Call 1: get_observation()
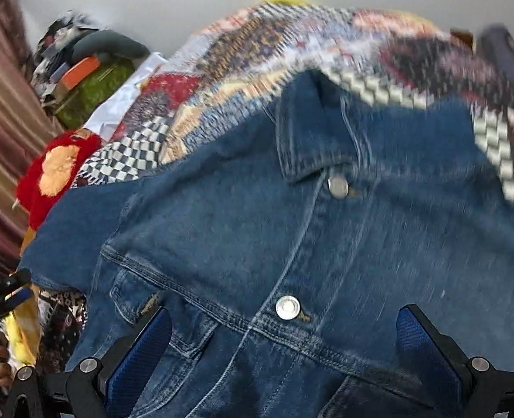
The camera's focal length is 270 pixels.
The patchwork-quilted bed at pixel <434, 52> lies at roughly 11.8 in from the camera.
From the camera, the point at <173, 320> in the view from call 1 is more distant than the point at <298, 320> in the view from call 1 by 1.3 in.
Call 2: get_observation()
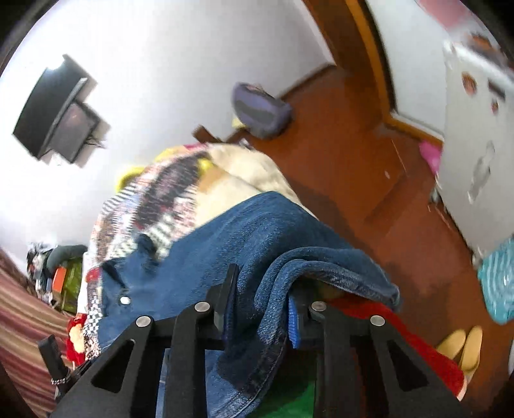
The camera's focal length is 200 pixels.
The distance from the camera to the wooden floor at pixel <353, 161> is 35.3 in.
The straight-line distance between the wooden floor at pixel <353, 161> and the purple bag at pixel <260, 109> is 29.5 in.
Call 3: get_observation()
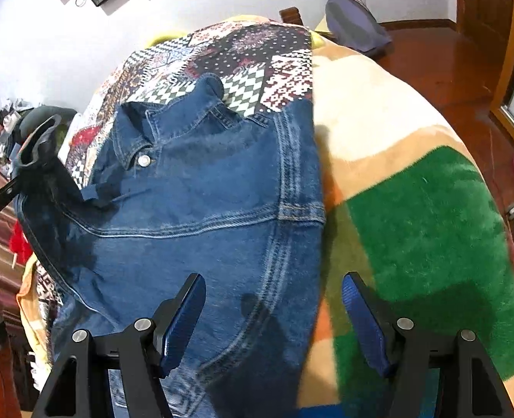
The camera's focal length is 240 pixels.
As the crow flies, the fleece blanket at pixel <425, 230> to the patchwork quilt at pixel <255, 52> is 15.4 in.
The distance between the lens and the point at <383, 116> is 7.6 in.
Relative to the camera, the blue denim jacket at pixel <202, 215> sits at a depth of 8.4 in.
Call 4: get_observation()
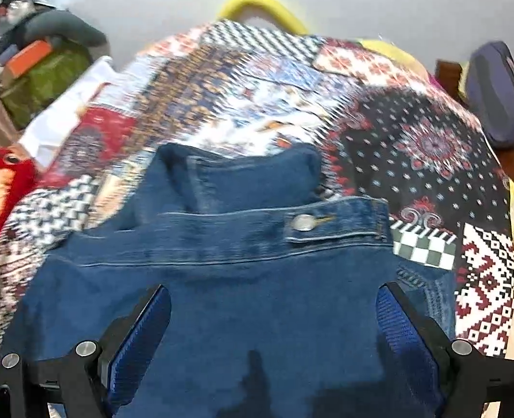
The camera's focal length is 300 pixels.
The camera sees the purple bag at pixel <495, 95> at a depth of 34.7 in.
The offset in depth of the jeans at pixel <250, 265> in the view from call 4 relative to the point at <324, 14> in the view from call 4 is -33.0 in.
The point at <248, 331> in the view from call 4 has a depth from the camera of 8.5 in.
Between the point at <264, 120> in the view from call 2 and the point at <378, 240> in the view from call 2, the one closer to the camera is the point at <378, 240> in the view from call 2.
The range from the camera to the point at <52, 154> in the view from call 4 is 25.1 in.
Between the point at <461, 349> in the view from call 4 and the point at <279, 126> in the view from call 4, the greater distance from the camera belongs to the point at <279, 126> in the view from call 4.
